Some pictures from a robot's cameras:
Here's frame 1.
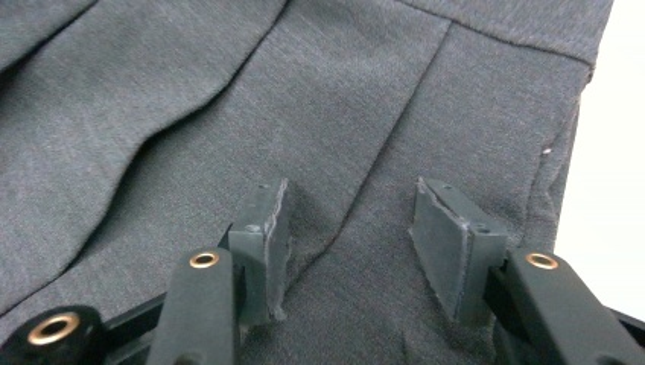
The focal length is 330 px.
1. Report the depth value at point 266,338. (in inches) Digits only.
3.7
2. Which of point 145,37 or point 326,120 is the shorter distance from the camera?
point 326,120
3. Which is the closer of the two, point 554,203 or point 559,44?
point 554,203
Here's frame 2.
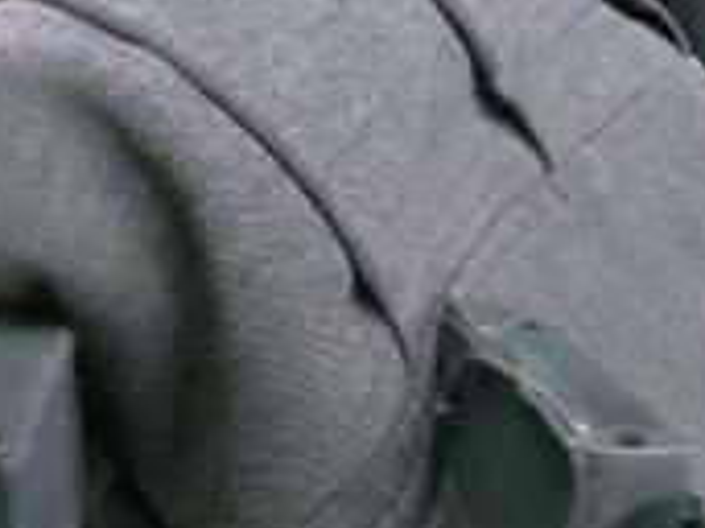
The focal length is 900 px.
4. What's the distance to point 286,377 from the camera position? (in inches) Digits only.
4.0
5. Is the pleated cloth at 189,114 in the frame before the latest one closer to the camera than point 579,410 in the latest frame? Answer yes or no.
no
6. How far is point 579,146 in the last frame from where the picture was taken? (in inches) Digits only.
7.6
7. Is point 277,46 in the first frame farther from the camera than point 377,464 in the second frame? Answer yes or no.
yes
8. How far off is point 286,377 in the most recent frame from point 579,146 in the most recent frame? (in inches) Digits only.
4.3
